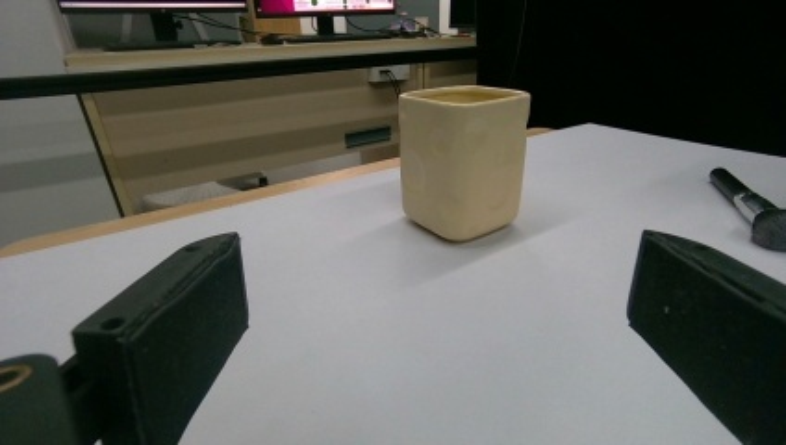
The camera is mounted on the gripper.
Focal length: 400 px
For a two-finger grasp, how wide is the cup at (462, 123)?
The cup at (462, 123) has a width of 9.7 centimeters.

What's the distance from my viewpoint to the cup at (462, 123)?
From where the picture was taken, the cup at (462, 123) is about 27.5 centimeters away.

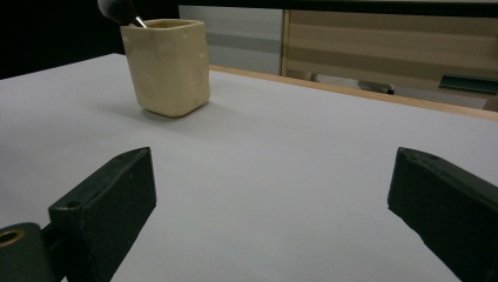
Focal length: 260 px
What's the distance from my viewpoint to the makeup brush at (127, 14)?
From where the picture was taken, the makeup brush at (127, 14) is about 30.0 centimeters away.

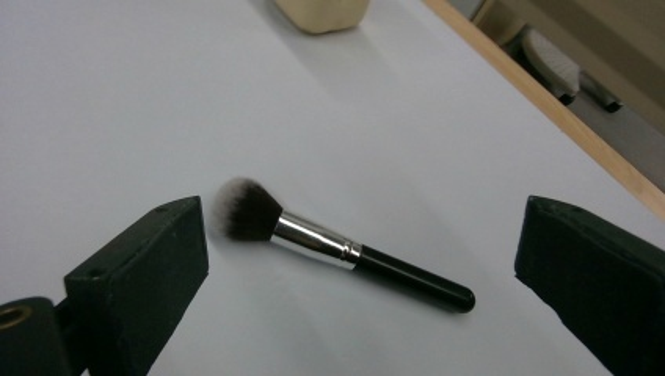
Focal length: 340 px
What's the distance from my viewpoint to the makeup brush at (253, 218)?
From where the picture was taken, the makeup brush at (253, 218) is about 18.6 centimeters away.

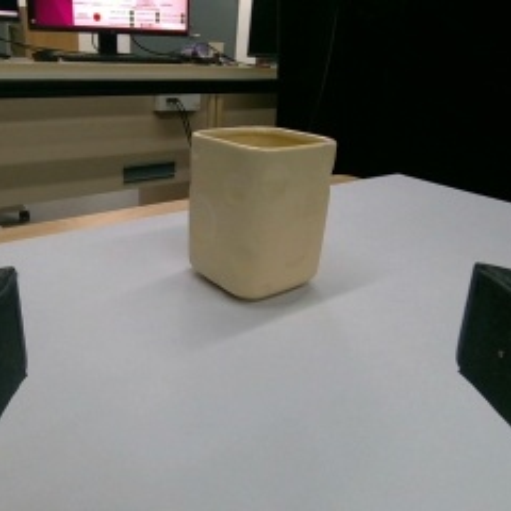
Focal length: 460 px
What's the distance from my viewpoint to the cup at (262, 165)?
From where the picture was taken, the cup at (262, 165) is about 28.6 centimeters away.

